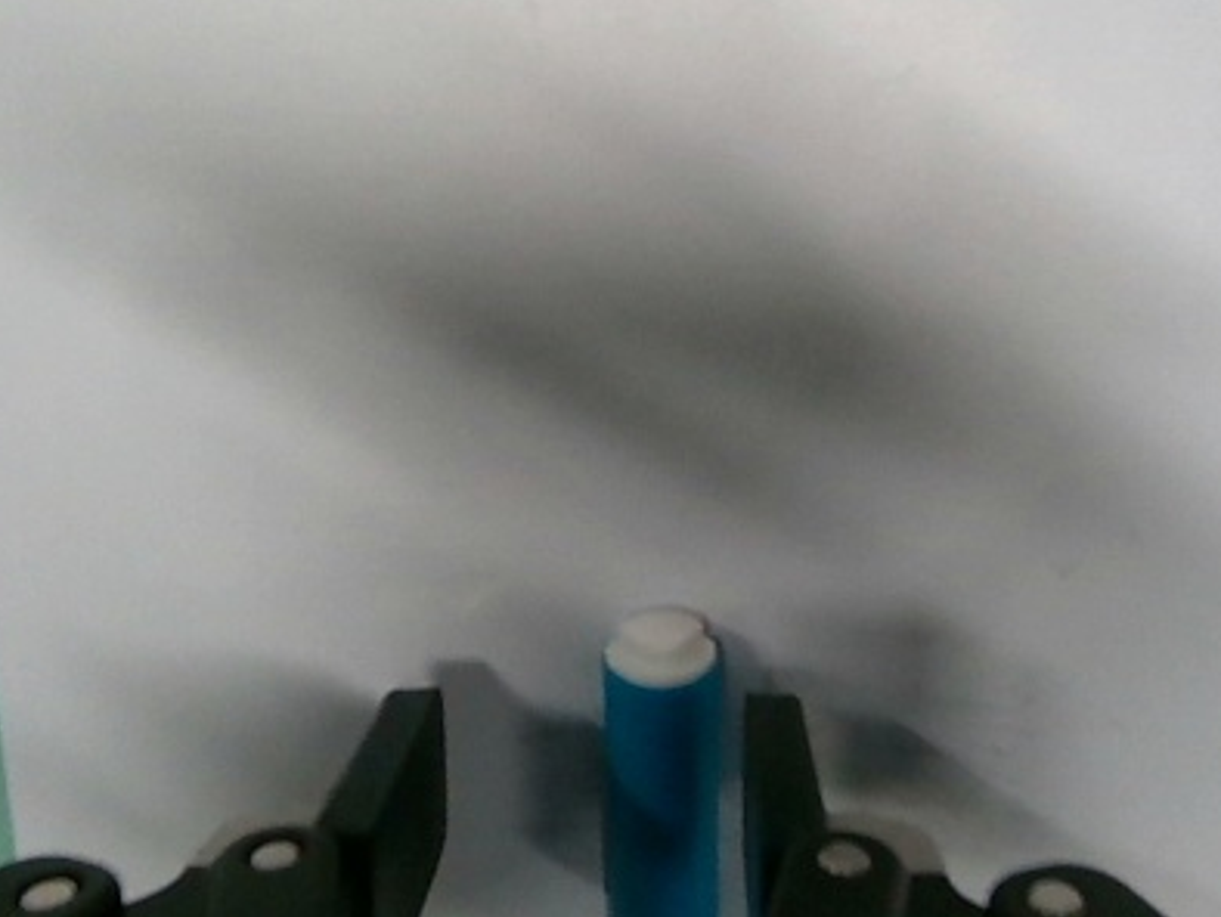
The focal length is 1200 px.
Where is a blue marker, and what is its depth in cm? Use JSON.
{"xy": [661, 825], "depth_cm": 16.0}
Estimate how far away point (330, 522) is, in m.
0.172
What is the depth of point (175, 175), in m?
0.165
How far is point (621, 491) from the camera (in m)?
0.169
